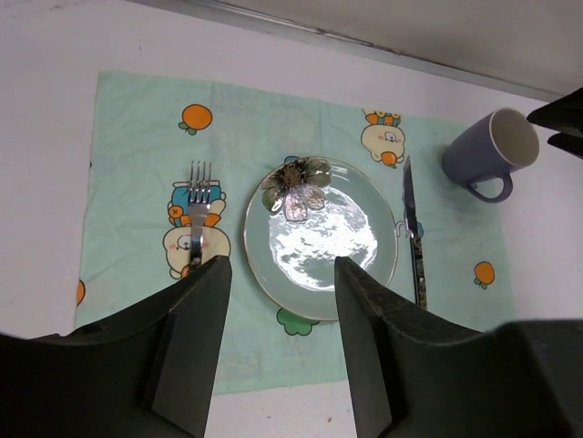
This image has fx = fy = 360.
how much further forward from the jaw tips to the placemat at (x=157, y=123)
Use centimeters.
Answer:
About 26.6 centimeters, forward only.
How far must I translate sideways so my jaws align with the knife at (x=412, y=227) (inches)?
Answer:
Close to 6.6 inches to the right.
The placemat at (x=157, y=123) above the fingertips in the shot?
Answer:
Yes.
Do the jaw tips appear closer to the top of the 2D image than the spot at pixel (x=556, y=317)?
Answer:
Yes.
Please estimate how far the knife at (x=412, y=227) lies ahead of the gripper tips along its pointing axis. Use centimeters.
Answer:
Around 22.0 centimeters to go.
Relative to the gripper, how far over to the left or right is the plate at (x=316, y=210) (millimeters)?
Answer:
Maybe 34 millimeters to the right.
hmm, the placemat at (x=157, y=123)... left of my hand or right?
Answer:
Left for the placemat at (x=157, y=123).
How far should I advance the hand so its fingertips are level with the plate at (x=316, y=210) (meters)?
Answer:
0.211 meters along the approach axis.
